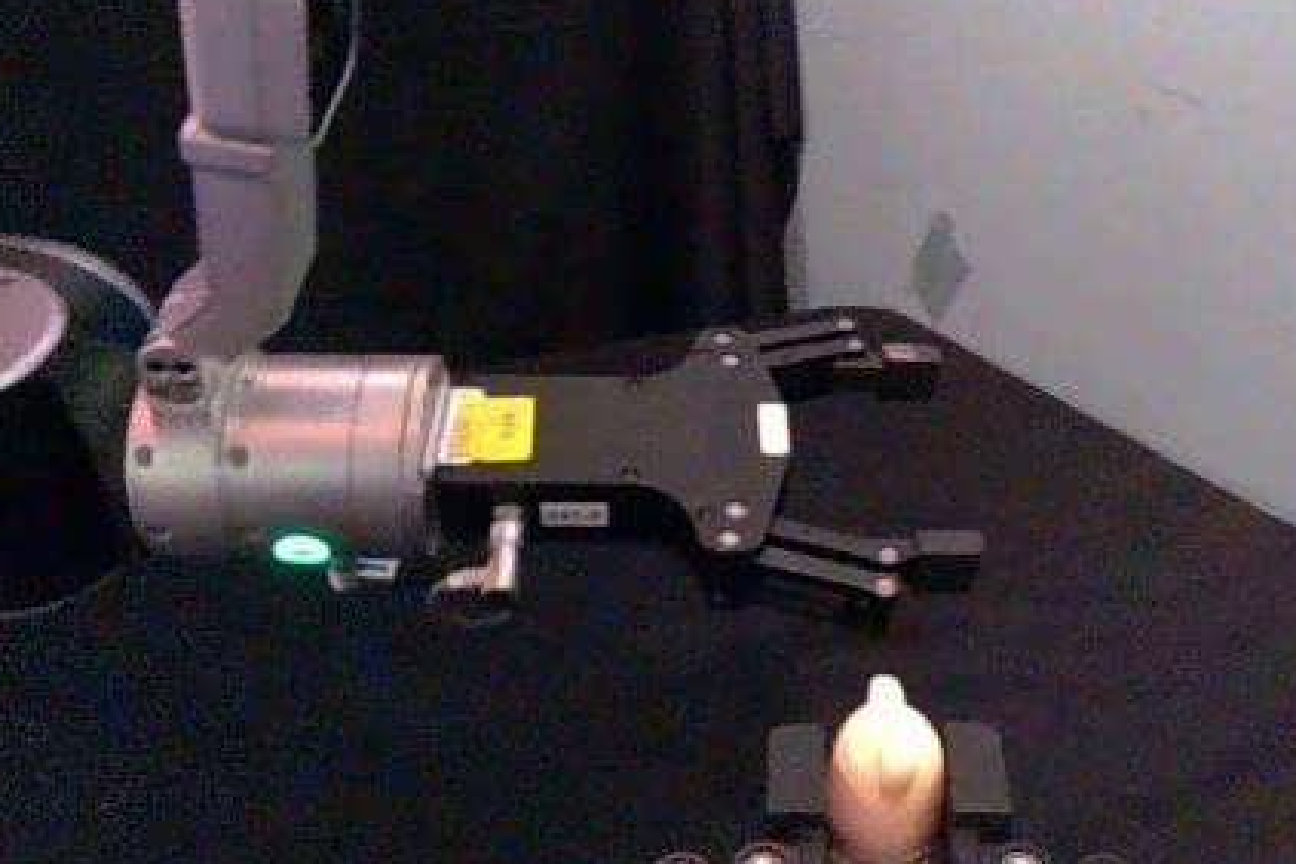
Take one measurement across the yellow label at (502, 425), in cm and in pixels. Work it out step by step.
Actual size: about 2.3 cm
Endpoints: (448, 425), (534, 425)
Size in the image = 534 - 448 = 86 px
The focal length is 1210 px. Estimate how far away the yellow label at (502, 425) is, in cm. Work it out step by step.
Depth = focal length * actual size / size in the image = 1210 * 2.3 / 86 = 32.4 cm
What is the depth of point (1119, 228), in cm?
63.1
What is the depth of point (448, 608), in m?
0.32
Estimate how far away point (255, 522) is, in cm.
31.1
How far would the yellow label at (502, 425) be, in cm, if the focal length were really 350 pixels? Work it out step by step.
Depth = focal length * actual size / size in the image = 350 * 2.3 / 86 = 9.4 cm
